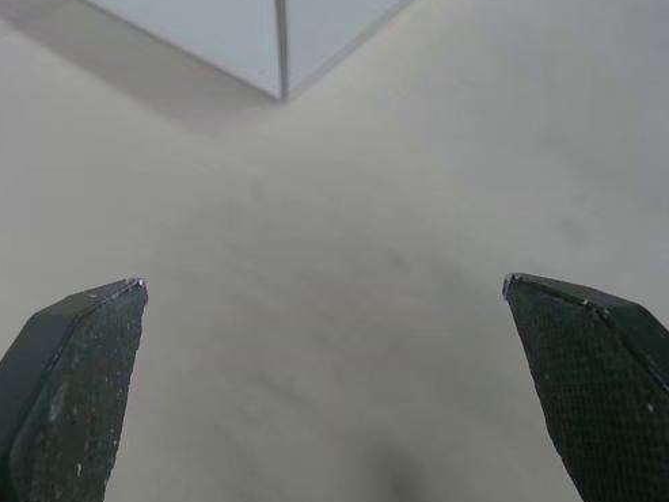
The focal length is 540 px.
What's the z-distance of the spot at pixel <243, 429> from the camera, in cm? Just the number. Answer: 13.3
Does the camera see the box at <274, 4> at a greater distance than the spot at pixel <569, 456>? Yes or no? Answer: yes
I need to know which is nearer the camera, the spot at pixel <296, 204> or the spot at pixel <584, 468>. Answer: spot at pixel <584, 468>
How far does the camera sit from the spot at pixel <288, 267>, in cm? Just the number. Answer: 16.4
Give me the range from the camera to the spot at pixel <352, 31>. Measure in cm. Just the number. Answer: 23.3
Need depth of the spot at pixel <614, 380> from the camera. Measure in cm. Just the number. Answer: 7.2
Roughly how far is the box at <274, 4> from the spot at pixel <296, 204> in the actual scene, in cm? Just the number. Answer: 6.8
